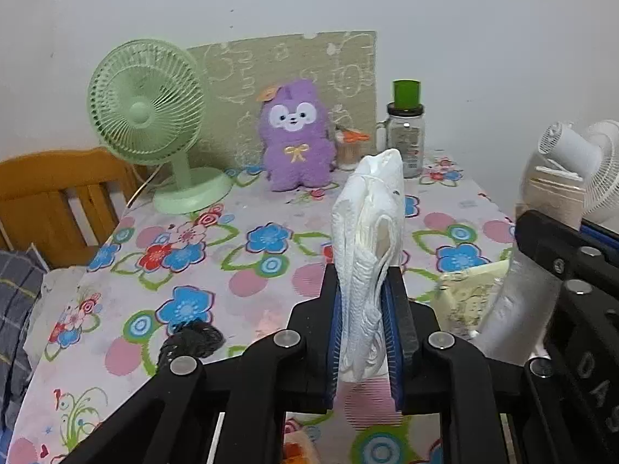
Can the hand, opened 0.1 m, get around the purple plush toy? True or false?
False
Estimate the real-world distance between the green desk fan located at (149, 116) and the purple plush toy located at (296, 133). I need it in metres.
0.27 m
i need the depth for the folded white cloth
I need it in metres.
0.11 m
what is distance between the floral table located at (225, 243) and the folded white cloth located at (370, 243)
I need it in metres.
0.44 m
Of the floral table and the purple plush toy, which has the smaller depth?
The floral table
